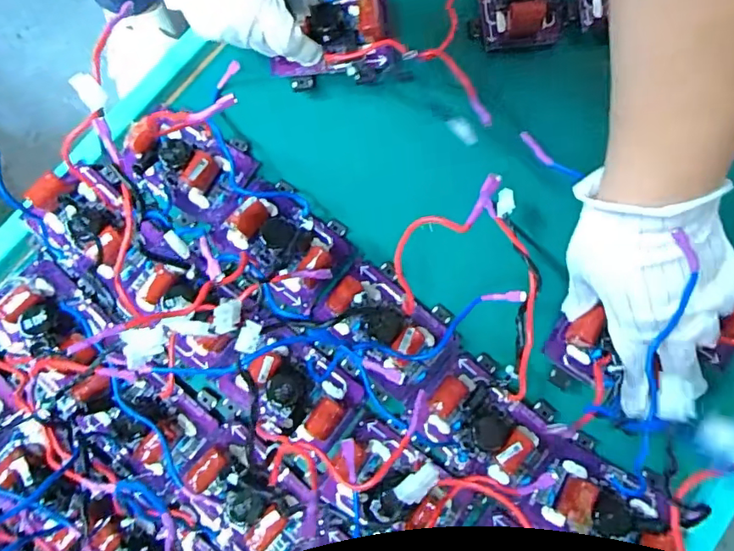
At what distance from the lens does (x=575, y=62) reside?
0.46 m

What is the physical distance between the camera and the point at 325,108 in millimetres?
440

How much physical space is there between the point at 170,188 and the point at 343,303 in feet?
0.55

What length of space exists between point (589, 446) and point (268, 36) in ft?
1.23

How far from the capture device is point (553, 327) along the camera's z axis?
0.40 metres

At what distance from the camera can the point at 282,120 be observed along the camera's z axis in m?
0.43

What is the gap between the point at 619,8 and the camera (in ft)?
0.77

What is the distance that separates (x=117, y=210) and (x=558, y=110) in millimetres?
372

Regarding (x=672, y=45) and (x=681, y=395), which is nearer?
(x=672, y=45)

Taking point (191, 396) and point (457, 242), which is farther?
point (457, 242)

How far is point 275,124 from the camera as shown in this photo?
0.43 metres

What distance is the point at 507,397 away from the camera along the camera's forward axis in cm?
38.2

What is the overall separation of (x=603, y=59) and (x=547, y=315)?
0.757 ft

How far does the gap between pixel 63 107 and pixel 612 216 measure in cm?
69.7

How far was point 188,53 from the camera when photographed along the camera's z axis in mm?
446

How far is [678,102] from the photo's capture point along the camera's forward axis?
0.23m

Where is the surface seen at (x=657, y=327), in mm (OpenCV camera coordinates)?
(172, 31, 315)

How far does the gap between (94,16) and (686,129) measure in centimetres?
78.6

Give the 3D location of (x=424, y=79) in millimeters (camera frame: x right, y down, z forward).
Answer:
(48, -165, 448)

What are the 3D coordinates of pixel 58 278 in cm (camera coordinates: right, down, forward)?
(-23.5, 0.2, 40.5)

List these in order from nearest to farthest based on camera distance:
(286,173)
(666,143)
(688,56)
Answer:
(688,56), (666,143), (286,173)

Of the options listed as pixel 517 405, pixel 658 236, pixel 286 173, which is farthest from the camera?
pixel 286 173

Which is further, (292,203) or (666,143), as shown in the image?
(292,203)
